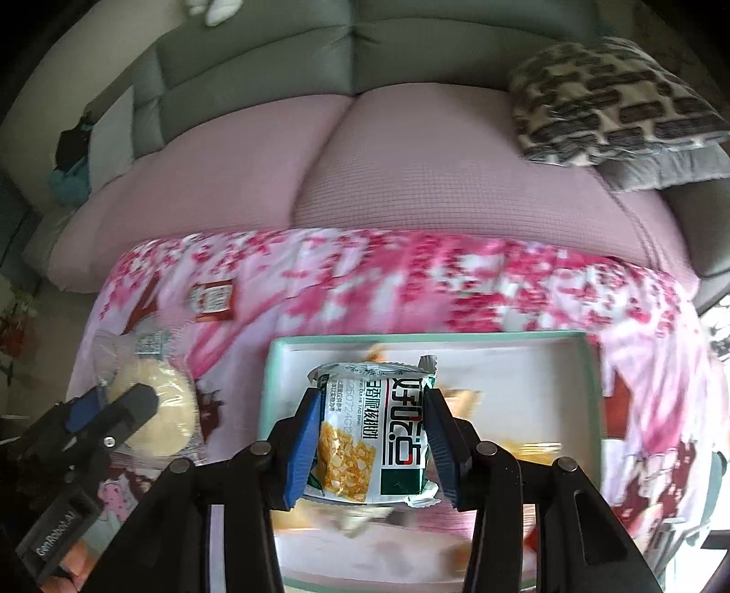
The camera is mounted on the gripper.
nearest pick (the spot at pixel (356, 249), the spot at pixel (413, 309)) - the spot at pixel (413, 309)
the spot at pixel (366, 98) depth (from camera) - 0.552 m
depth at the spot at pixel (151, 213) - 0.462 m
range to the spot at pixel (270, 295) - 0.301 m
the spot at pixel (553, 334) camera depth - 0.215 m
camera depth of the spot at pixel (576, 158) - 0.295 m
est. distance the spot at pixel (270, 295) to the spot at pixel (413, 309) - 0.158 m
